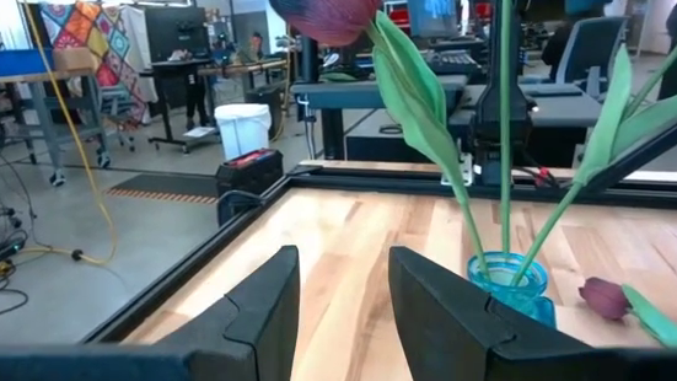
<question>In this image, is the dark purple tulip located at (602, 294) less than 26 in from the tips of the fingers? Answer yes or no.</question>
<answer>Yes</answer>
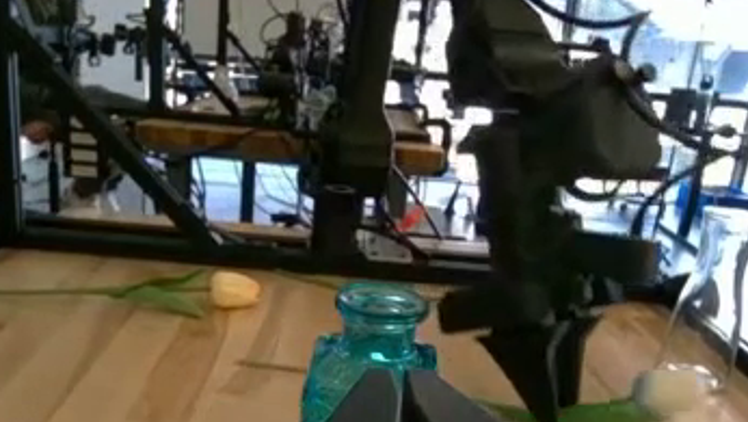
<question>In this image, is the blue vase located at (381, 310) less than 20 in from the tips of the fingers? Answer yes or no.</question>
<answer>Yes</answer>
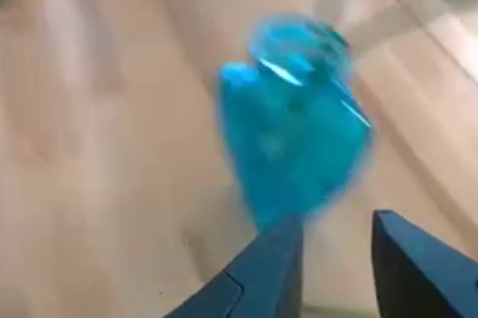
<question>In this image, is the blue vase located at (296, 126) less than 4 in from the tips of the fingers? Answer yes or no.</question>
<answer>No</answer>
